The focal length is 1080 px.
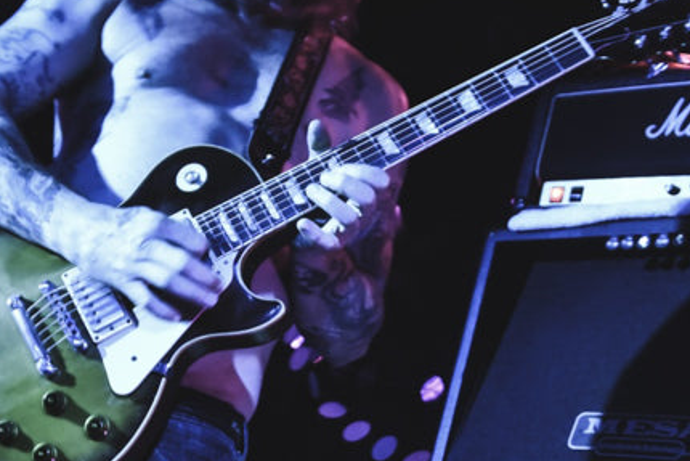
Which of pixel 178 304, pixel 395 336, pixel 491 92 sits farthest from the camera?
pixel 395 336

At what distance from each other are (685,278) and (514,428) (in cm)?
43

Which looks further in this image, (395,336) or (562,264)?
(395,336)

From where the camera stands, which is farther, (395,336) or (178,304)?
(395,336)

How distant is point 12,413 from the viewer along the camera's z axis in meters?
1.87

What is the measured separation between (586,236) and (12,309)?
1.15 m

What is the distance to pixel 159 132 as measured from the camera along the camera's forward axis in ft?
7.13

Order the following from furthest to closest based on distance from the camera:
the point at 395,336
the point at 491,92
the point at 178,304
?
the point at 395,336 > the point at 491,92 > the point at 178,304

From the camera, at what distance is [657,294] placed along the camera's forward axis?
6.94 ft

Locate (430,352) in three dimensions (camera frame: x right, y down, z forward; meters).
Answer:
(0.25, 0.36, 3.28)

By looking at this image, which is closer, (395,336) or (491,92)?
(491,92)

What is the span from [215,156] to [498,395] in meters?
0.73

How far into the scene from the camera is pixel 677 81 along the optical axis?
230 cm

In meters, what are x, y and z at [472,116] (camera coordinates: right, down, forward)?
(0.26, -0.23, 2.19)

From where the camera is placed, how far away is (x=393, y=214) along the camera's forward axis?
240 centimetres

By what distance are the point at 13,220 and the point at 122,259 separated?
267mm

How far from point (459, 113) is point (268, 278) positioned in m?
0.51

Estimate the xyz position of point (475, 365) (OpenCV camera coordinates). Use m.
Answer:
(0.27, 0.27, 2.25)

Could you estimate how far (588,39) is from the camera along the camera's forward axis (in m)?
2.26

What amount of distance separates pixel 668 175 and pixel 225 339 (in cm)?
97

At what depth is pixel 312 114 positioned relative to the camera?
2.39m

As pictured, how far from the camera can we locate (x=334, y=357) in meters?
2.32

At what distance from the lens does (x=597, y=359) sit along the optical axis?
2.11 meters
